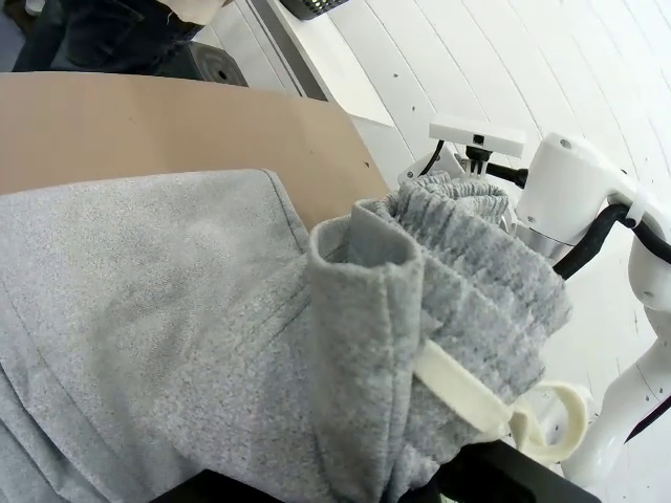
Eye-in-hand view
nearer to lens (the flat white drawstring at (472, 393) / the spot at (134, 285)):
The flat white drawstring at (472, 393)
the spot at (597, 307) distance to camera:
1.516 metres
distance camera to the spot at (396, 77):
1.527 metres
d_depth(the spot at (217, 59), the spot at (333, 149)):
0.442 metres
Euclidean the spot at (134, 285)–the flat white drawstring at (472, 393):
0.178 metres
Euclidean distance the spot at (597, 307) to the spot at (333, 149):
1.641 metres
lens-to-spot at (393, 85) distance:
1.543 metres
